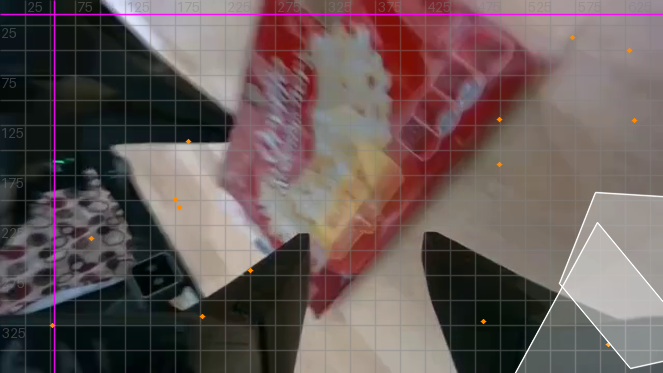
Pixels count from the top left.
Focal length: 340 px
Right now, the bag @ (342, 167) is 4 cm from the gripper tips.
